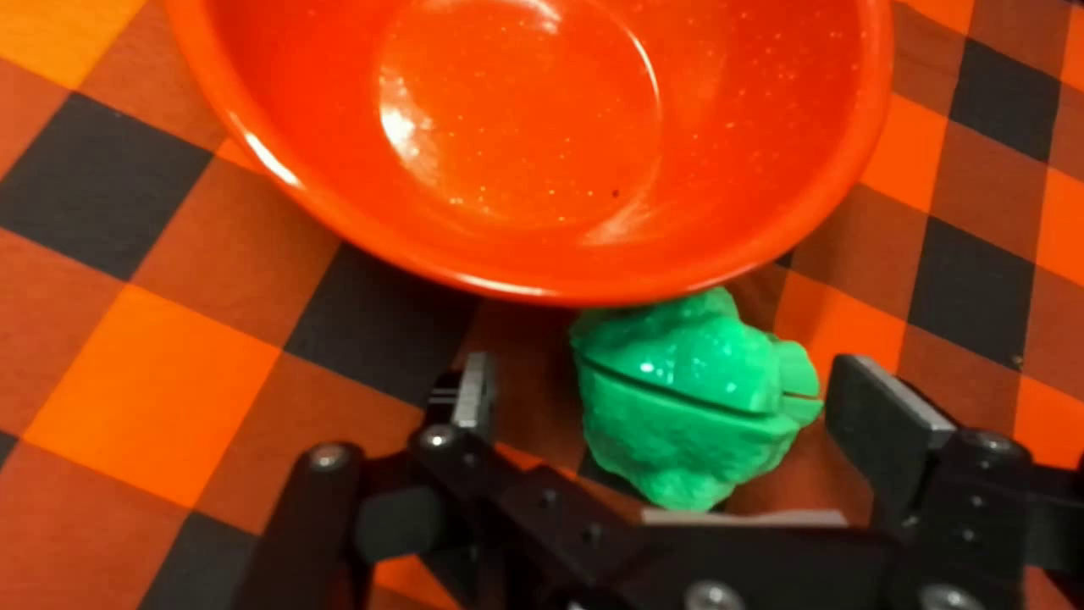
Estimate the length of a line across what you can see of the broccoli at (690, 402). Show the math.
True span ≈ 5.4 cm
Edges: (583, 422), (817, 380)
Apparent span = √((817 − 583)² + (422 − 380)²) = 238 px
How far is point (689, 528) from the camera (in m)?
0.097
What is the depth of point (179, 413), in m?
0.150
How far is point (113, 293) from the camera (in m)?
0.155
